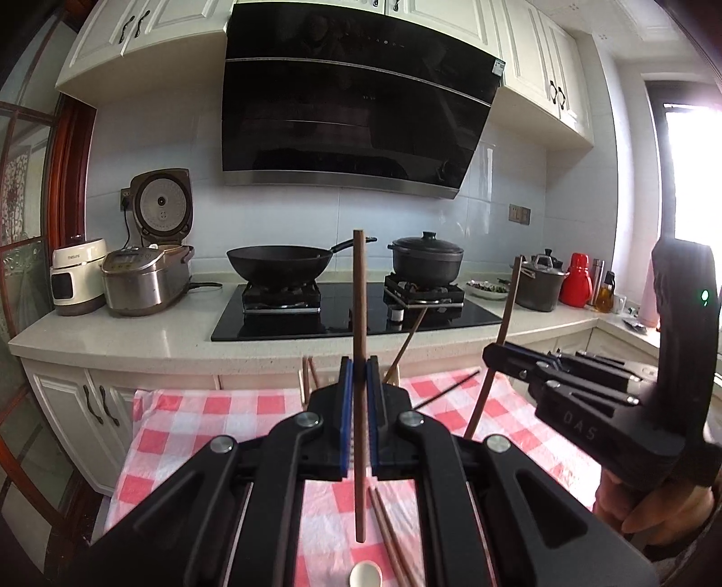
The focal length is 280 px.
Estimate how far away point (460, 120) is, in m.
0.804
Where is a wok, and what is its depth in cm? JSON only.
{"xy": [269, 266], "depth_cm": 65.4}
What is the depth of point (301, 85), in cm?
64.0
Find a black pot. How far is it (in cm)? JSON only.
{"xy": [427, 262], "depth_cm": 79.7}
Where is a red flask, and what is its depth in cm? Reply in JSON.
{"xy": [575, 292], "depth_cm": 96.0}
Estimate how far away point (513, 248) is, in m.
1.349
